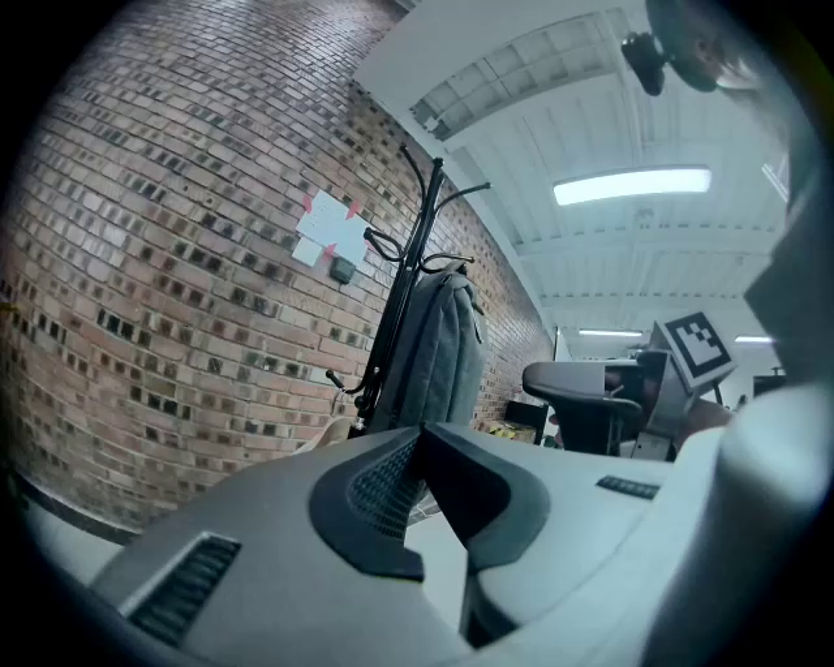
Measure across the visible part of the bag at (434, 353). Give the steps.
True size ≈ 15.5 cm
Opposite edges: (396, 341), (484, 370)
Apparent size = sqrt((484 - 396)^2 + (370 - 341)^2) = 93 px
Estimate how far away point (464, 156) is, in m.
1.347
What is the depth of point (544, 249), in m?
2.065
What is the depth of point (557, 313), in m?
3.228
